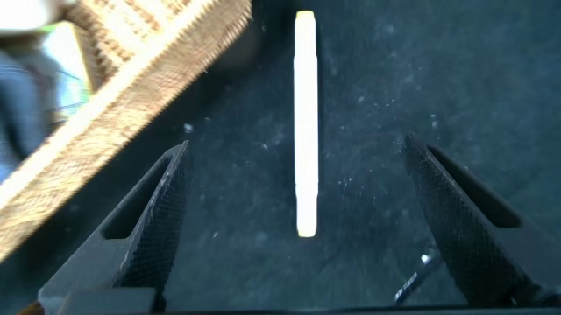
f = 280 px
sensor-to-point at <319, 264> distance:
0.213 m
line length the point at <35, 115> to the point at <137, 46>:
0.074 m
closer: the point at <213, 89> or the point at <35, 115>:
The point at <35, 115>
